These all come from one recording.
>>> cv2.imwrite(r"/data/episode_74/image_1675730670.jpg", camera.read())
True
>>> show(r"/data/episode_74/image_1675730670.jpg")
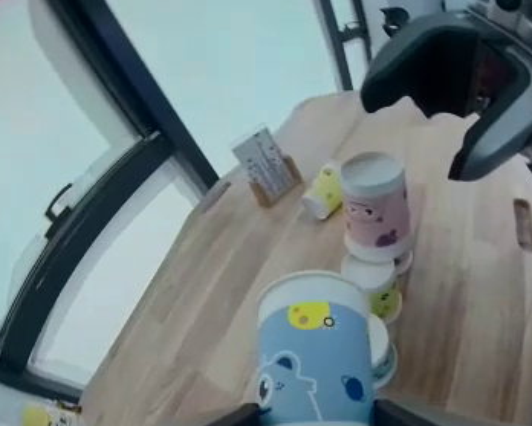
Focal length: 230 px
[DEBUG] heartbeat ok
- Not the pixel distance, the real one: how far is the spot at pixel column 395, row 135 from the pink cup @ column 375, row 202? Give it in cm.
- 45.9 centimeters
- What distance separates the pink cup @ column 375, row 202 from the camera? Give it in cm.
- The pink cup @ column 375, row 202 sits about 17.3 centimeters away.
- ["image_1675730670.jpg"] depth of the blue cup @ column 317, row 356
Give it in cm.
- The blue cup @ column 317, row 356 sits about 7.7 centimeters away.
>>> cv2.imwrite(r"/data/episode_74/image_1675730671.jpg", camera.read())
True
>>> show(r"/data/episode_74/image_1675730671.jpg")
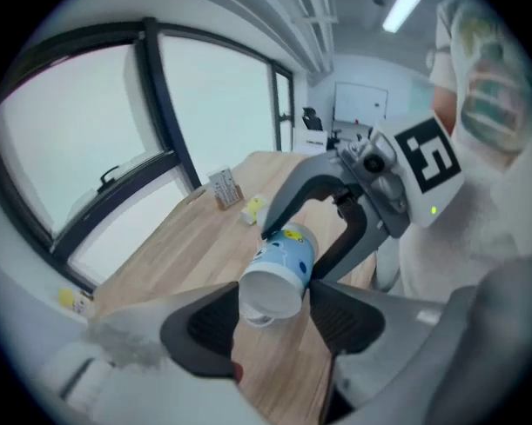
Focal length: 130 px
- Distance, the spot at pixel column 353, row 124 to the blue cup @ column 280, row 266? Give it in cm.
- That's roughly 352.9 centimeters.
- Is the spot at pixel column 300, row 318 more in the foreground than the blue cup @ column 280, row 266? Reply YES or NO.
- NO
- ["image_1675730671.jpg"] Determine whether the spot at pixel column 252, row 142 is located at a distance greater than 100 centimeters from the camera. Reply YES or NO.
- YES
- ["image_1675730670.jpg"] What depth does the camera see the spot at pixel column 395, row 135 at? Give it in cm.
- Depth: 52.7 centimeters.
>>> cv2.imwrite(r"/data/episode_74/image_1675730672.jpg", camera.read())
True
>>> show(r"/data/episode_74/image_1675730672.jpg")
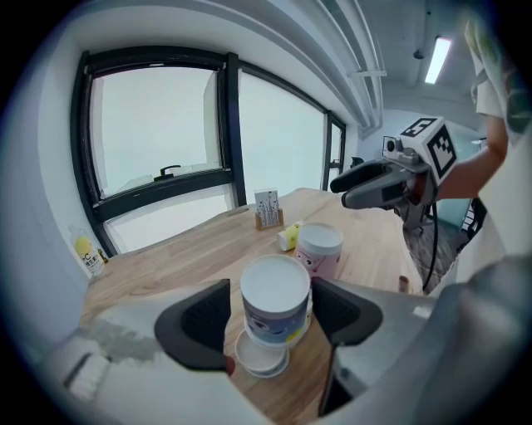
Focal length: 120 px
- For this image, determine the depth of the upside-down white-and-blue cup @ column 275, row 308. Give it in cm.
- Estimated at 6.4 centimeters.
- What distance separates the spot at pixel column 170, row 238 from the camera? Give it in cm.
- Maybe 41.2 centimeters.
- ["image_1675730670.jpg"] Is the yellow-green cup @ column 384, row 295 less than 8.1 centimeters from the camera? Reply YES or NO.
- NO
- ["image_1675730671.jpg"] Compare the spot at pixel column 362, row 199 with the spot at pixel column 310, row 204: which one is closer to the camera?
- The spot at pixel column 362, row 199 is the nearer one.
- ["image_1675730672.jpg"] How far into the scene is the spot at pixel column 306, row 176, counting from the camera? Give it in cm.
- 160.0 centimeters or so.
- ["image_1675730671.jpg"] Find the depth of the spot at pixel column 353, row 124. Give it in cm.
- Roughly 226.5 centimeters from the viewpoint.
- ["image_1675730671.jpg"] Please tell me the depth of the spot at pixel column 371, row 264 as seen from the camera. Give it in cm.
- The spot at pixel column 371, row 264 sits about 26.9 centimeters away.
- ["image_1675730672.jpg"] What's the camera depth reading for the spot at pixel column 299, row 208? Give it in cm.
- Approximately 63.2 centimeters.
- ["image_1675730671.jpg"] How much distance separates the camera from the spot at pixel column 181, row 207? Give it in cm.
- The spot at pixel column 181, row 207 sits about 54.0 centimeters away.
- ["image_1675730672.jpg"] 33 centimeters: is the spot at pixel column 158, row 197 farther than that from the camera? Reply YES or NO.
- YES
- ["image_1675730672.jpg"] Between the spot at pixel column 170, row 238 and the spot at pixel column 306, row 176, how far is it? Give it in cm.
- Best guess: 160.1 centimeters.
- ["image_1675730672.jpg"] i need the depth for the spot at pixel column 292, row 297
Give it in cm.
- I'd estimate 6.9 centimeters.
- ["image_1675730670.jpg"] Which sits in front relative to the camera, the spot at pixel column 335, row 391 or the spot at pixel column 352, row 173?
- The spot at pixel column 335, row 391 is closer to the camera.
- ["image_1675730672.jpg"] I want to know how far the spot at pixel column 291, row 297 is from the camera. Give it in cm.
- I'd say 6.9 centimeters.
